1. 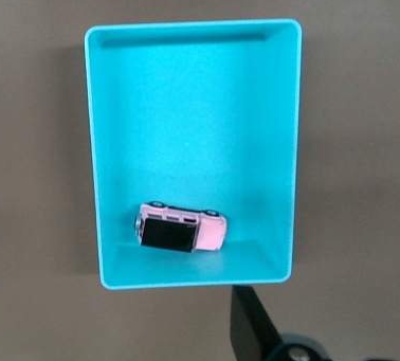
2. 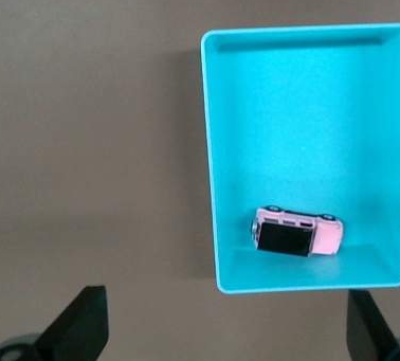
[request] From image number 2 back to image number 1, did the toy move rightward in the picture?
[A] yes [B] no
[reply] [B]
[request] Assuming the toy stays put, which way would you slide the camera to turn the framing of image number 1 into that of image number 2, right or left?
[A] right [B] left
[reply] [B]
